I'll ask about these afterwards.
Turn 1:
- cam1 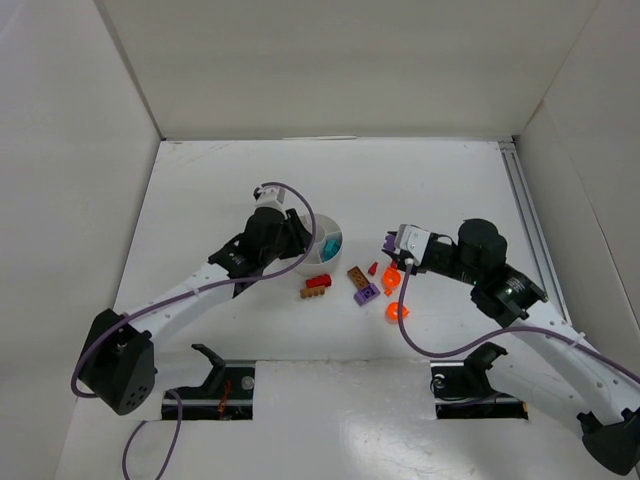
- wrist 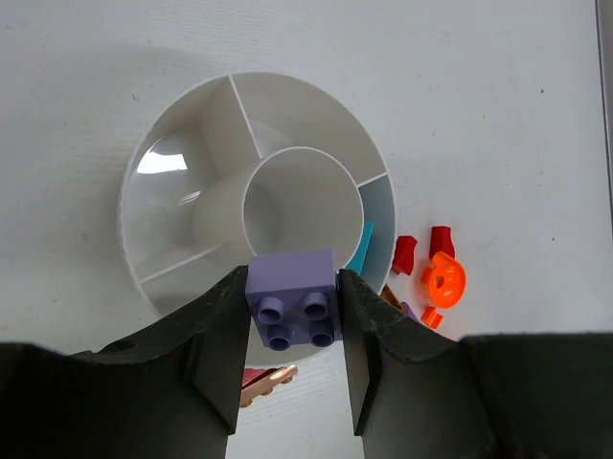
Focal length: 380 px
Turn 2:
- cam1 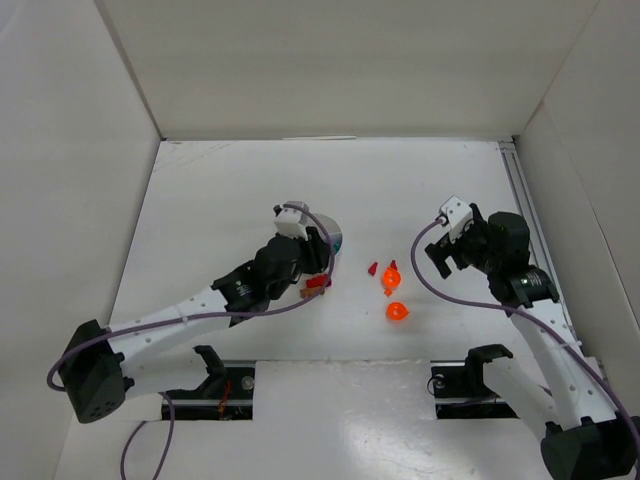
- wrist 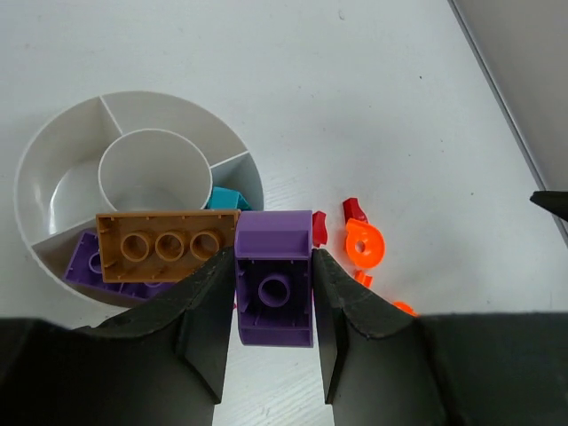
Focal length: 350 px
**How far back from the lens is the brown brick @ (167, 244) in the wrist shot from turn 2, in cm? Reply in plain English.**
Somewhere near 17.0cm.

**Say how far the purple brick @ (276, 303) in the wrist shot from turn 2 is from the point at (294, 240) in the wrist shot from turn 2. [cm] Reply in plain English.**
They're about 2.7cm apart.

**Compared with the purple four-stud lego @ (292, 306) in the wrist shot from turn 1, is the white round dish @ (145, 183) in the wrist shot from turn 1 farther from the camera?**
yes

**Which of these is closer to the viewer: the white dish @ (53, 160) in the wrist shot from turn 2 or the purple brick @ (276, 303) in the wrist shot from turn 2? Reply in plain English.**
The purple brick, I think.

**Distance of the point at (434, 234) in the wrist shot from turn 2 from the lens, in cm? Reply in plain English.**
43.5cm, roughly.

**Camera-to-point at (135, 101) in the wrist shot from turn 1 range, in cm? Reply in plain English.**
The point at (135, 101) in the wrist shot from turn 1 sits about 24.1cm away.

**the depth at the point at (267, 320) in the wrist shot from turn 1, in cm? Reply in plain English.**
About 13.4cm from the camera.

